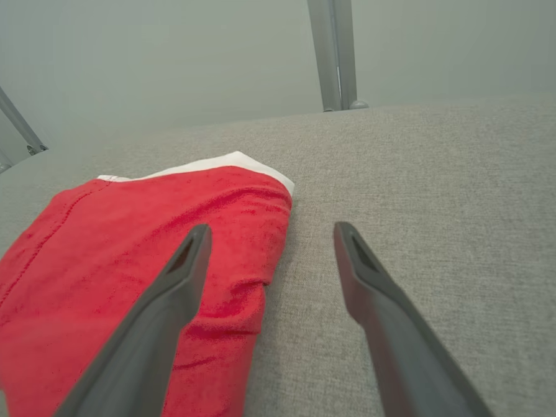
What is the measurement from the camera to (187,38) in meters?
0.588

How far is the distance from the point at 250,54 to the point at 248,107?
0.107m

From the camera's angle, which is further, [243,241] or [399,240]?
[399,240]

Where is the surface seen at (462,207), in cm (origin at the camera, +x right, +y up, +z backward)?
(10.6, 0.0, -18.1)

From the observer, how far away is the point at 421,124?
0.854 feet

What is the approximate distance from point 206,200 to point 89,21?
682 mm

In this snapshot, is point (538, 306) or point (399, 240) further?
point (399, 240)

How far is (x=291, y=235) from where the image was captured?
192 mm

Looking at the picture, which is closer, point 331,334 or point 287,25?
point 331,334

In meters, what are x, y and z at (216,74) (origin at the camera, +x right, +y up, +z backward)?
(-0.126, 0.275, -0.622)

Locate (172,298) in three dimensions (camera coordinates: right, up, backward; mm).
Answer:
(-27, -23, -77)

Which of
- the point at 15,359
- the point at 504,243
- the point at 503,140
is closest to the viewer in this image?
the point at 15,359

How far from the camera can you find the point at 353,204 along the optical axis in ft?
0.661

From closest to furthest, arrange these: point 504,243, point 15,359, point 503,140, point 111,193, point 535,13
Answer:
point 15,359 → point 504,243 → point 111,193 → point 503,140 → point 535,13

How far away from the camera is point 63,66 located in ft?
2.267

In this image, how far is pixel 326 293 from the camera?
15.8 centimetres

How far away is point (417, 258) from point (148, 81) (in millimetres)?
698

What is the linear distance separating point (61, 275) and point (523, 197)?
0.255 m

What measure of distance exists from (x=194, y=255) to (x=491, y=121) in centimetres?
25.8

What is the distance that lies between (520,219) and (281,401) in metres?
0.154

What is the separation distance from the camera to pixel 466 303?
0.141 m

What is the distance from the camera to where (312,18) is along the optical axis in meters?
0.519

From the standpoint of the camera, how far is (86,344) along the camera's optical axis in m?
0.122
